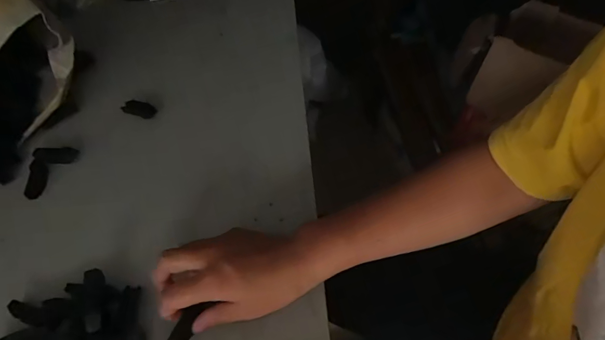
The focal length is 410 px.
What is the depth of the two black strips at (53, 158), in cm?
47.5
